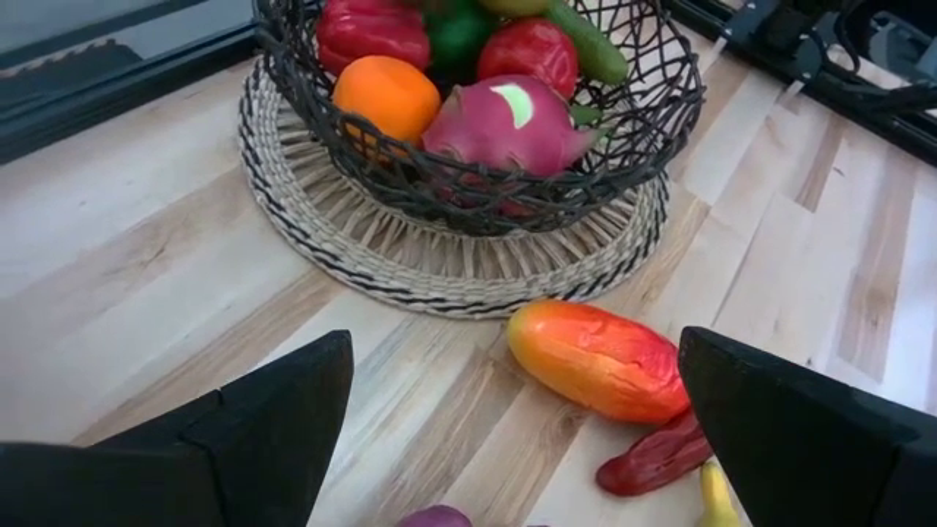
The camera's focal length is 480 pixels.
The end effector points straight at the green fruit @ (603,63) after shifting 0.10 m right and 0.08 m up.
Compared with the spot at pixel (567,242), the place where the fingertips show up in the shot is lower.
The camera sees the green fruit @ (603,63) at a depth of 0.41 m.
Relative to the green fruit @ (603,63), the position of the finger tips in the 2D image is lower.
